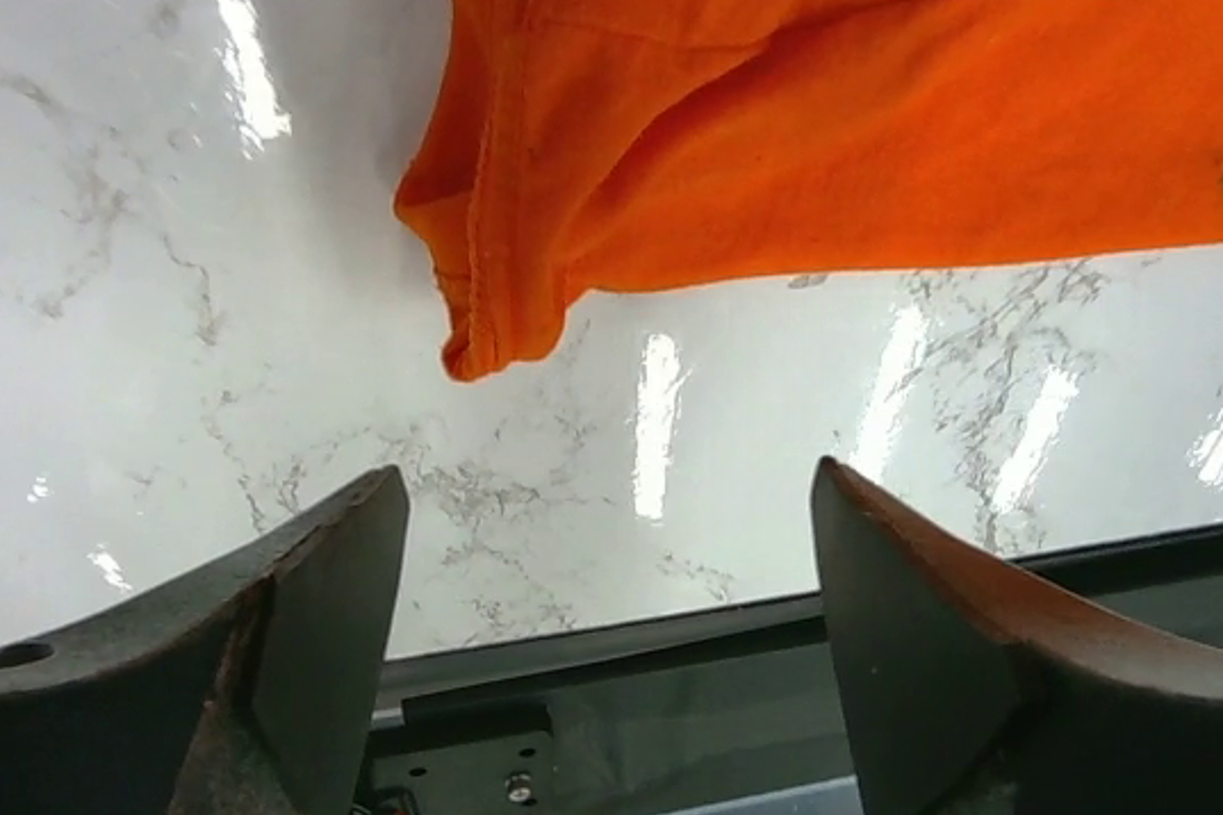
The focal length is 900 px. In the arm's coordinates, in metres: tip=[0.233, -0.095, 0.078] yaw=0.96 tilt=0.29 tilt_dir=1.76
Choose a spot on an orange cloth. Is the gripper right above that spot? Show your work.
Orange cloth: pixel (800, 46)
Spot straight below the gripper: (562, 334)
Error right in the image ≈ 0.050 m
Error up in the image ≈ 0.050 m
Image right, in the arm's axes = (cos(yaw), sin(yaw)) = (cos(0.96), sin(0.96)) = (0.574, 0.819)
Image up, in the arm's axes = (-sin(yaw), cos(yaw)) = (-0.819, 0.574)
Move = error right * image right + error up * image up = 0.050 * (0.574, 0.819) + 0.050 * (-0.819, 0.574) = (-0.012, 0.070) m
Target = tip + move = (0.233, -0.095) + (-0.012, 0.070) = (0.221, -0.025) m
Length of the move = sqrt((-0.012)^2 + 0.070^2) = 0.071 m
Lined up (within 0.02 m)? 0.071 >= 0.02, so no
